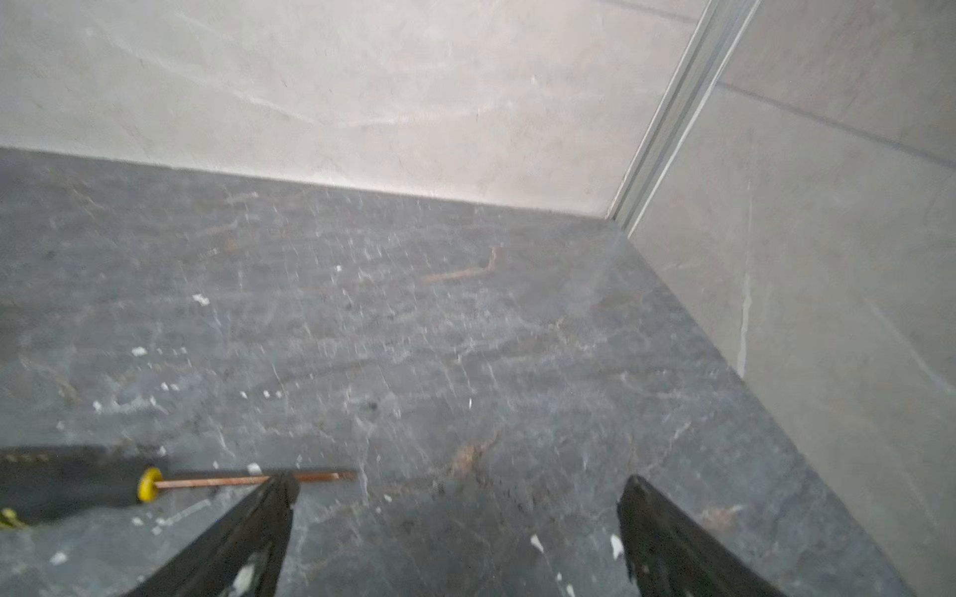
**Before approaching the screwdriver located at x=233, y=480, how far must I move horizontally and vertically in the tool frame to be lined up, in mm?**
It's 117 millimetres left and 72 millimetres down.

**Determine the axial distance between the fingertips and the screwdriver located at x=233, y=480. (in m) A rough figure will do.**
Something like 0.06 metres.

